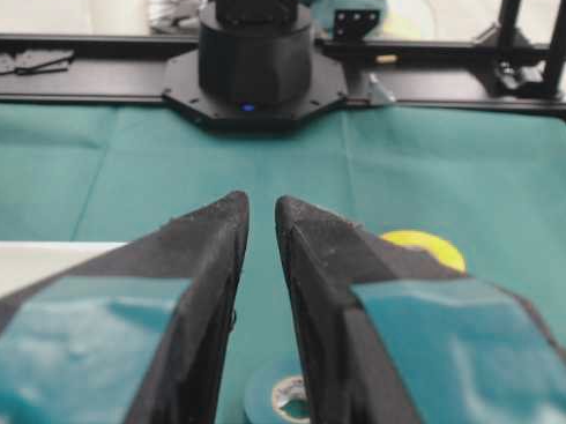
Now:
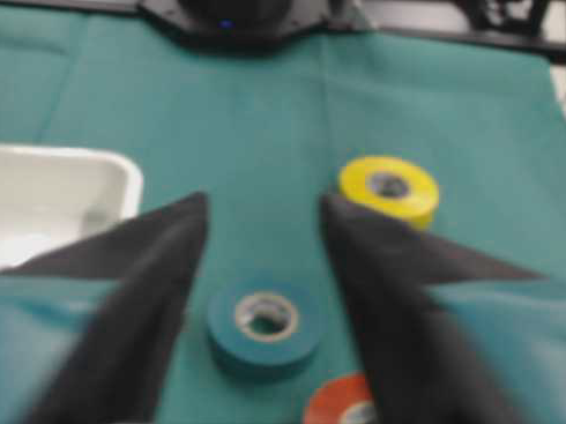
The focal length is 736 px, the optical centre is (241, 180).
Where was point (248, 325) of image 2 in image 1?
[285, 408]
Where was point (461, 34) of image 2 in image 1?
[478, 100]
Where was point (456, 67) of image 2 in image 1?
[476, 135]
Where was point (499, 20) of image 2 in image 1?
[515, 84]
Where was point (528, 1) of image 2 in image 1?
[542, 64]
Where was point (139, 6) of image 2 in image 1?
[165, 96]
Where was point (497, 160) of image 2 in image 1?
[522, 225]
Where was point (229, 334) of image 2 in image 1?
[265, 418]
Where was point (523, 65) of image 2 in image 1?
[542, 128]
